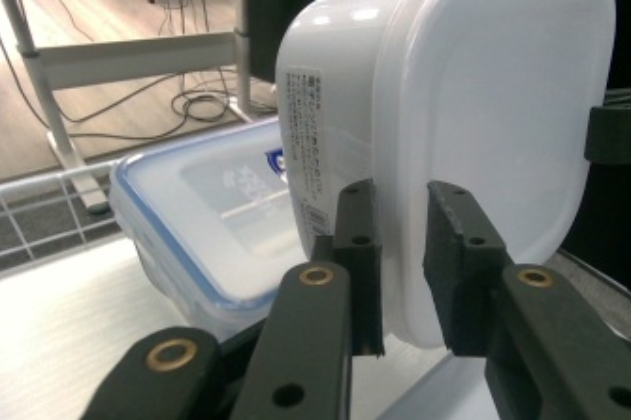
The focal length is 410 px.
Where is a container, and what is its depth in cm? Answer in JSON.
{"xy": [439, 89], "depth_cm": 12.1}
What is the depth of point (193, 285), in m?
0.163
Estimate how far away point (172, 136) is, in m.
1.731
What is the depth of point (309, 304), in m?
0.068
